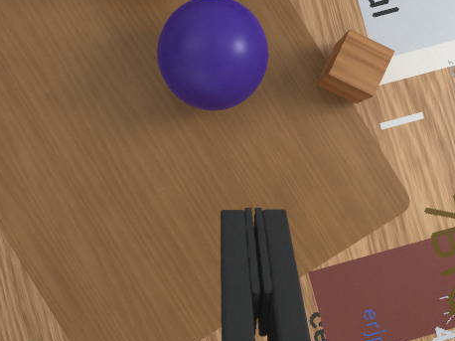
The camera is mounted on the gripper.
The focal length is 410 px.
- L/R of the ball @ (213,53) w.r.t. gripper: left
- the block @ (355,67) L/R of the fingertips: right
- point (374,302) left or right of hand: right
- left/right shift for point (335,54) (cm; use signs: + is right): +6.6
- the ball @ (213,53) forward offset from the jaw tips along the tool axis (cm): 12.6
